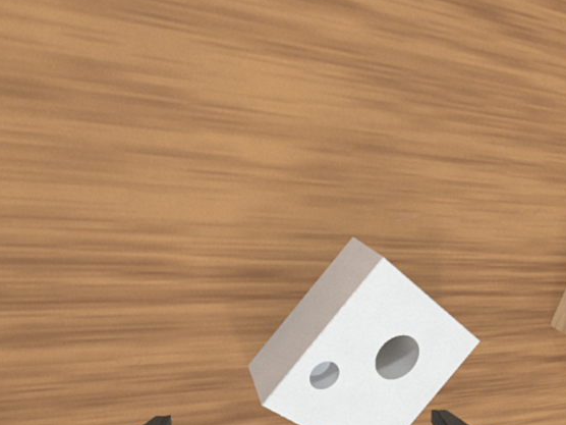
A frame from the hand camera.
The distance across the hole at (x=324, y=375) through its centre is 1.4 cm.
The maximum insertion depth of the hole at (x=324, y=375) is 1.0 cm.
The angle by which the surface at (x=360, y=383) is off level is 0°.
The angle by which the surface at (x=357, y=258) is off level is 90°.
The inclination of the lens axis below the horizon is 70°.
